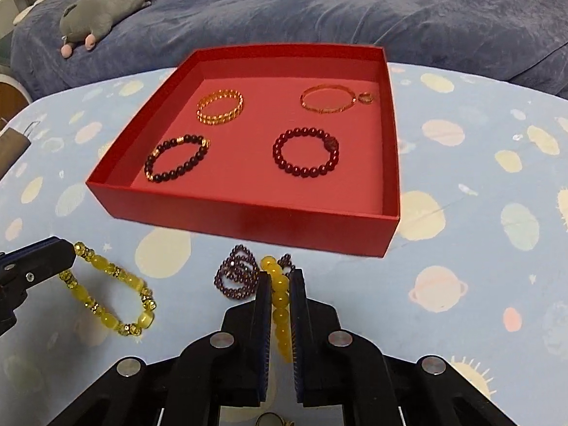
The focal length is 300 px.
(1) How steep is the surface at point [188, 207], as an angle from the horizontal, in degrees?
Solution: 89°
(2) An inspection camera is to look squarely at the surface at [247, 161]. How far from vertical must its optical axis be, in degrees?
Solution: 1°
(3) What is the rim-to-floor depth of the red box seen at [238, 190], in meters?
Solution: 0.049 m
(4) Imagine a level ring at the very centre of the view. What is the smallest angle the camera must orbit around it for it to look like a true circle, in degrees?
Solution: 36°
